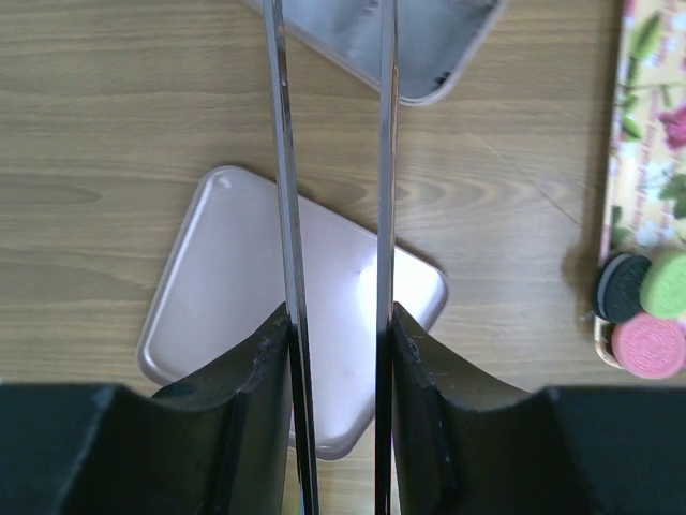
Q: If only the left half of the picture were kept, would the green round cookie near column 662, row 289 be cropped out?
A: yes
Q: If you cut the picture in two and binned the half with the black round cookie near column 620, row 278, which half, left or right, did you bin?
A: right
